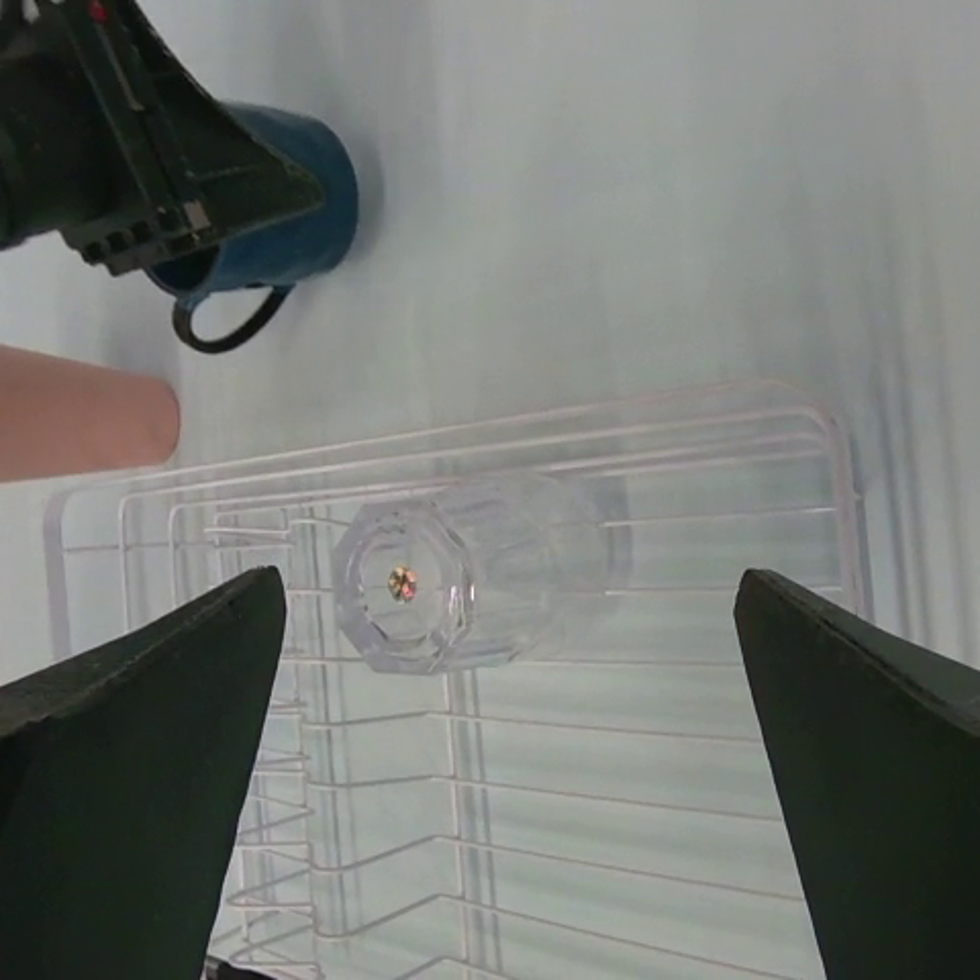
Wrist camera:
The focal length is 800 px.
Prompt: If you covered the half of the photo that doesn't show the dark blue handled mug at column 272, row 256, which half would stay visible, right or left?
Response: Left

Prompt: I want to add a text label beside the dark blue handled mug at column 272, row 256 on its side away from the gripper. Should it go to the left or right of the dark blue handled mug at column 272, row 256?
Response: Left

